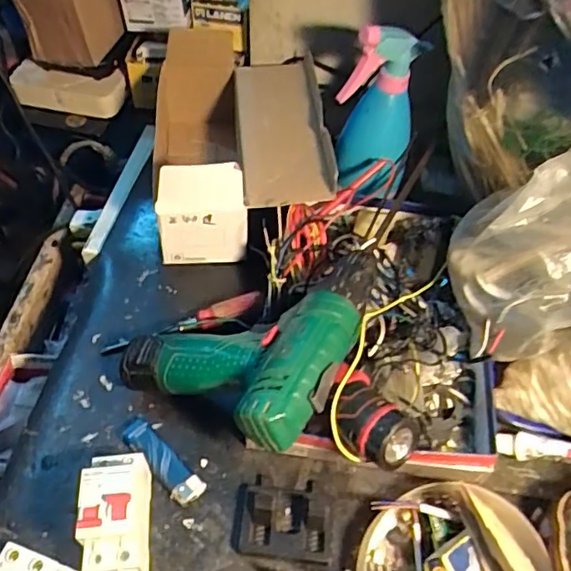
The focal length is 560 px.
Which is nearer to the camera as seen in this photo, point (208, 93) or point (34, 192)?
point (208, 93)

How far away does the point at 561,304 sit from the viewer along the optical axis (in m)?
0.440

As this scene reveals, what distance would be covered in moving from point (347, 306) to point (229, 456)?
0.158m

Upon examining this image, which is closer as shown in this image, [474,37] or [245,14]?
[474,37]

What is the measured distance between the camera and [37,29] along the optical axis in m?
0.664

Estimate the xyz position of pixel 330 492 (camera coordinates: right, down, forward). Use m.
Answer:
(0.036, 0.164, 0.448)

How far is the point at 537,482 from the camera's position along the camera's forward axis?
18.64 inches

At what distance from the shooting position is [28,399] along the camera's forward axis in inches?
22.37

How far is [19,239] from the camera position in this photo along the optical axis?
3.766 ft

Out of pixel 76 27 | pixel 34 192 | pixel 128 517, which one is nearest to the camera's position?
pixel 128 517

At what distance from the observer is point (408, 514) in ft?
1.427

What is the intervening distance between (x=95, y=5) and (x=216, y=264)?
389mm

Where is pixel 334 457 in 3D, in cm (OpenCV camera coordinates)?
(4.0, 14.2, 46.6)

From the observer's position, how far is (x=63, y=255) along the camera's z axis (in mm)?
699

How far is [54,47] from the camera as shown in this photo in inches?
26.86

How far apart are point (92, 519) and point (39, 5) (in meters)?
0.561

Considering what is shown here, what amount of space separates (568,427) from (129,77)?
621 mm

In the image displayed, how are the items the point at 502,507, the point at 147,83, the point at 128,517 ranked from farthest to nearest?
the point at 147,83 > the point at 502,507 > the point at 128,517

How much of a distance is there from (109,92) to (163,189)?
0.965ft

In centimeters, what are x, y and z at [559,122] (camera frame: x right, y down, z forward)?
(22.2, -13.2, 45.8)

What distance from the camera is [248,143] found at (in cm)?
57.9

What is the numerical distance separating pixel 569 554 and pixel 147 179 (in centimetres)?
53.4

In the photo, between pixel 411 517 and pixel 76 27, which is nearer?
pixel 411 517
